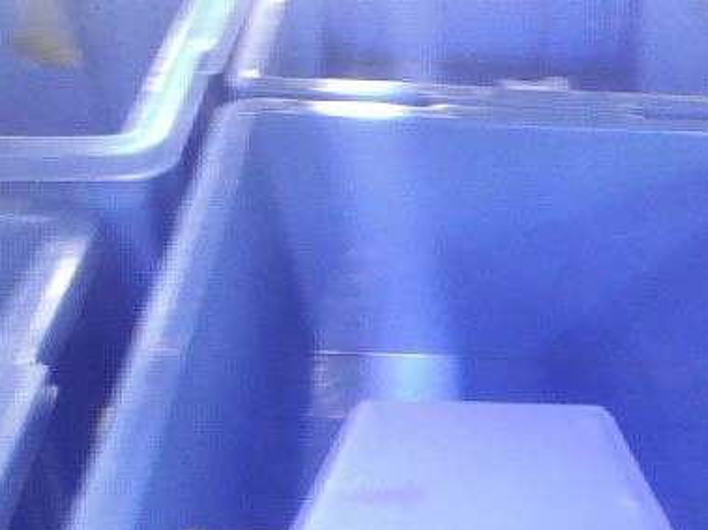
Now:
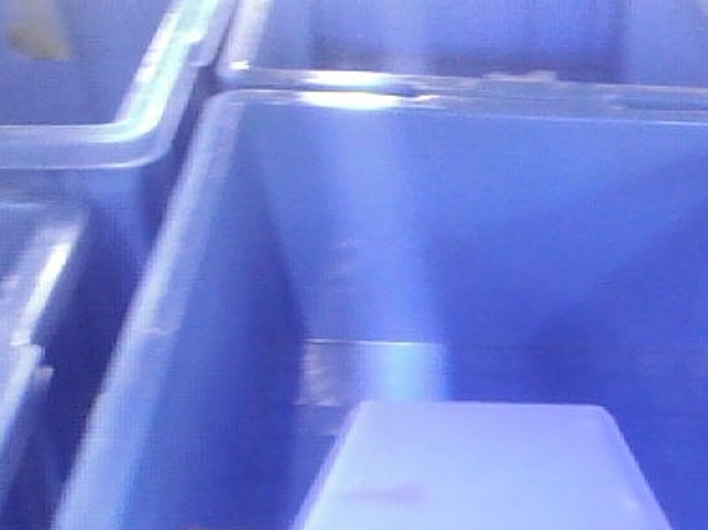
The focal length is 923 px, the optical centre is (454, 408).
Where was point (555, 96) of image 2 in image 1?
[569, 105]
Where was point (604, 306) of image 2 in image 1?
[618, 317]
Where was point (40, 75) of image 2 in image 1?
[48, 82]
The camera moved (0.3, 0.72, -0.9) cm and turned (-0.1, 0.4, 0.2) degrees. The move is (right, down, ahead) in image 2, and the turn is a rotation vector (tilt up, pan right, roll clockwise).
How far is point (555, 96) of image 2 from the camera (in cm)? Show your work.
Match in image 1: (569, 105)
Lens distortion: small
Without the rotation = (569, 105) rotated by (0.1, -0.4, -0.2) degrees = (561, 103)
Parallax in y = 103 − 96 = 7 px, too small to triangulate
Estimated depth ≈ 55.2 cm
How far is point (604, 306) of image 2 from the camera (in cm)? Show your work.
Match in image 1: (618, 317)
Lens distortion: small
Without the rotation = (618, 317) rotated by (0.1, -0.4, -0.2) degrees = (611, 315)
Parallax in y = 315 − 306 = 9 px, too small to triangulate
Estimated depth ≈ 61.6 cm
